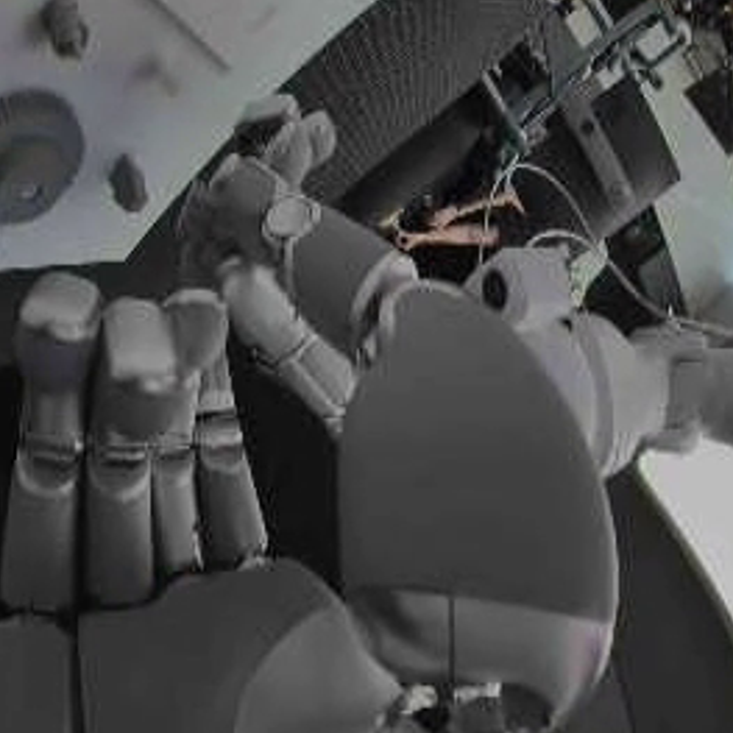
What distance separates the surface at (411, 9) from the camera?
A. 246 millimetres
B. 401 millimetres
A
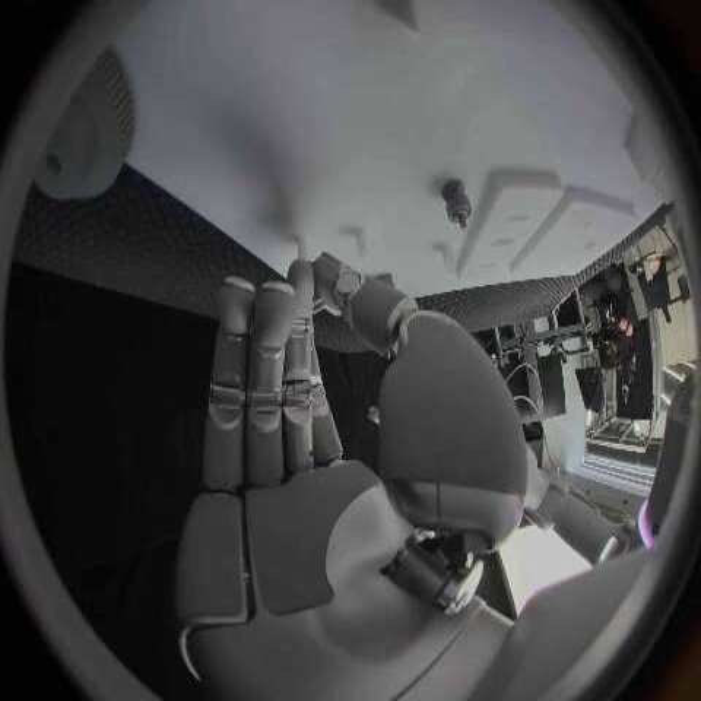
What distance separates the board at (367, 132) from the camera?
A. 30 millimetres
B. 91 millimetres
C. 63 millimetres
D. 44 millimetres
C
